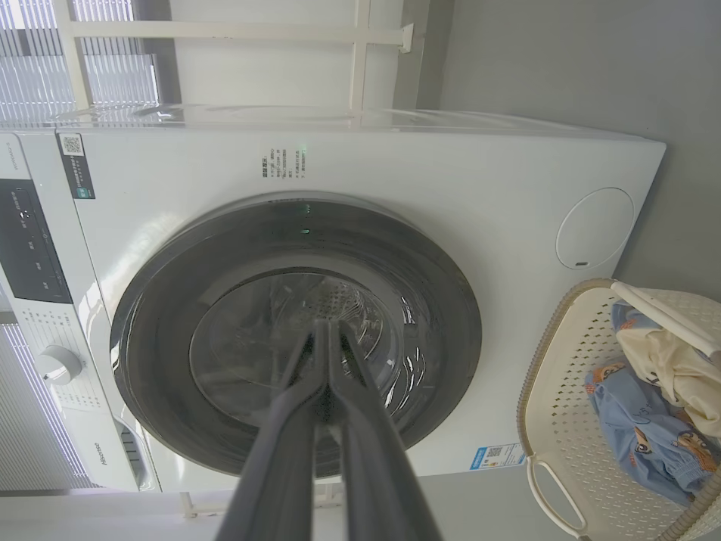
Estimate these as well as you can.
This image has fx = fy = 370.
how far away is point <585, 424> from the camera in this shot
Depth: 56.5 centimetres.
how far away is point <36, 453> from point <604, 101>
Best guess: 263.3 centimetres.
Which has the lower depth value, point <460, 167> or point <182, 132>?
Closer: point <182, 132>
